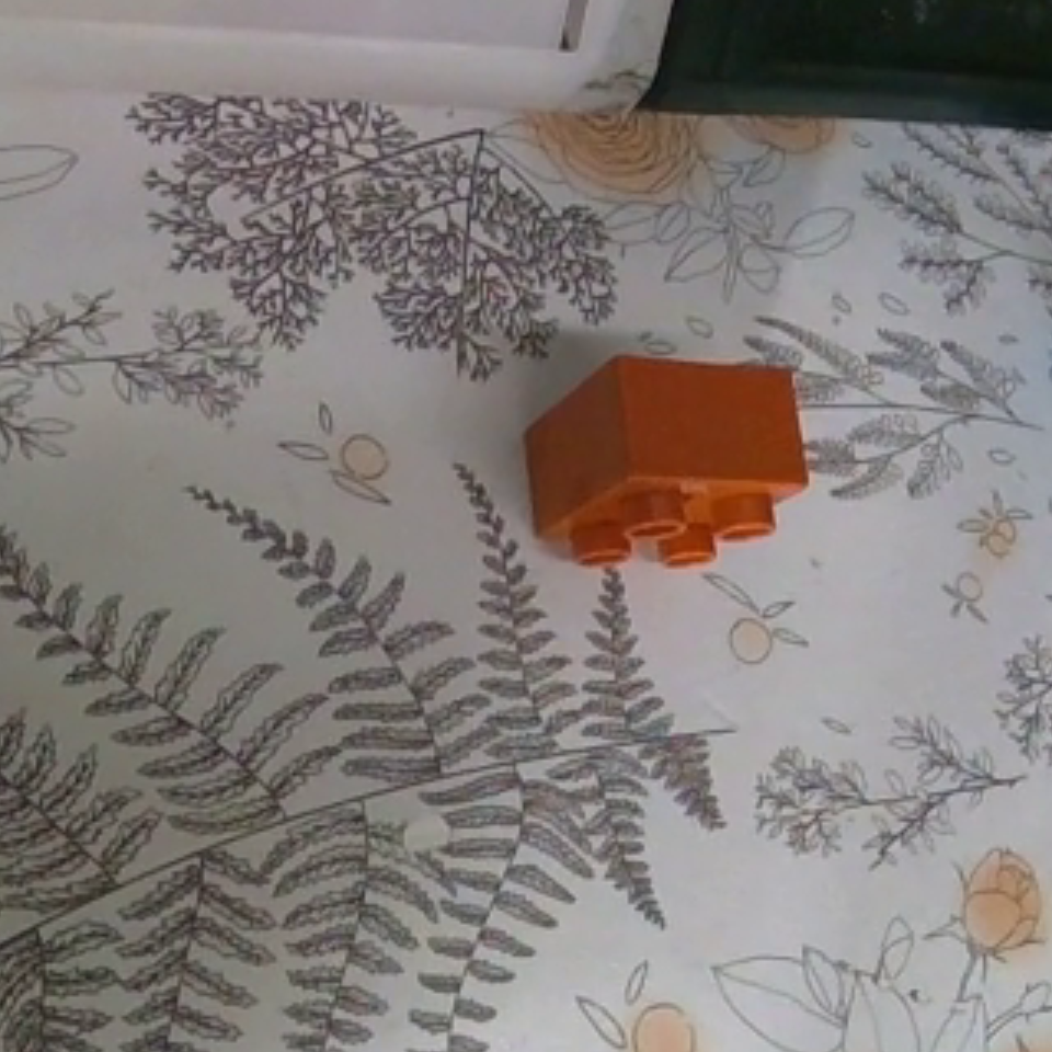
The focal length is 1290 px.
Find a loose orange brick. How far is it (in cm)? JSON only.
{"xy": [665, 461], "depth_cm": 18.4}
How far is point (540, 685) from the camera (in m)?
0.202
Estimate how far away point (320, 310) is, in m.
0.205
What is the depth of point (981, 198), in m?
0.271
